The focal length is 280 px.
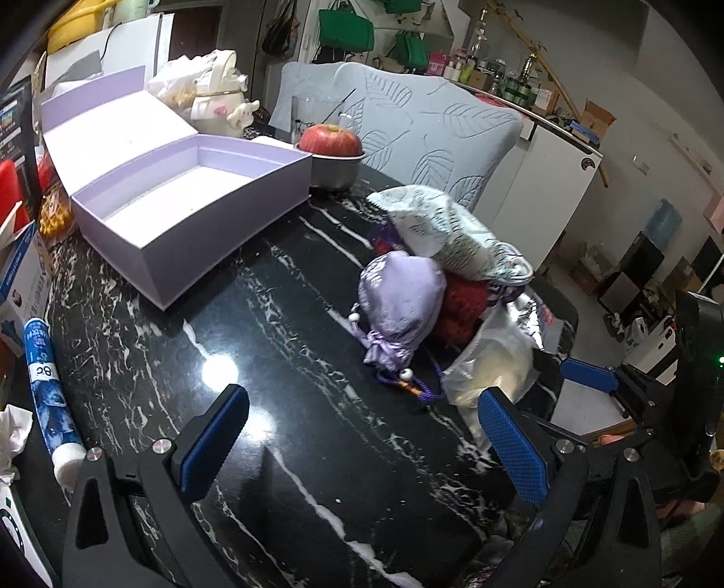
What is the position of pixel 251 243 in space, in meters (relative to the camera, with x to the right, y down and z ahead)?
(-0.102, -0.059, 0.243)

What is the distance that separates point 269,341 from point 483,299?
0.149 meters

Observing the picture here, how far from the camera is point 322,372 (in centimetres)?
17.2

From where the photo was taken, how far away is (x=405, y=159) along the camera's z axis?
501mm

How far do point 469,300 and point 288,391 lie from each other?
0.130 m

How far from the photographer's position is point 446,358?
0.643 ft

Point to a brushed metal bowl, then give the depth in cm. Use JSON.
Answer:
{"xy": [333, 170], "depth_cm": 30.2}

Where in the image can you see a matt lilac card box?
(190, 213)

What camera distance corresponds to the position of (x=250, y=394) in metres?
0.152

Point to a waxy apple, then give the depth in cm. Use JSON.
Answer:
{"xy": [331, 139], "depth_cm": 27.9}

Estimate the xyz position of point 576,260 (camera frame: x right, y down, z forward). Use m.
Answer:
(1.976, -0.416, 1.954)

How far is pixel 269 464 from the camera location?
12.6 cm

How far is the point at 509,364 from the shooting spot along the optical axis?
0.167 metres

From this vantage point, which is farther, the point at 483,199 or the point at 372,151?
the point at 483,199

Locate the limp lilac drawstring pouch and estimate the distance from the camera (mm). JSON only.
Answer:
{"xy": [401, 303], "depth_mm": 157}

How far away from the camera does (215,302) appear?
0.190 meters

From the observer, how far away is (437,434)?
156mm

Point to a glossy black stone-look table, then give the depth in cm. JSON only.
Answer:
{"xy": [290, 362], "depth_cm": 17.2}

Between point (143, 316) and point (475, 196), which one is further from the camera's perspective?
point (475, 196)

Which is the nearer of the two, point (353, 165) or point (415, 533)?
point (415, 533)

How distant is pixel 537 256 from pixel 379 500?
1679 millimetres

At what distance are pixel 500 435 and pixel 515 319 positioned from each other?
0.132 meters
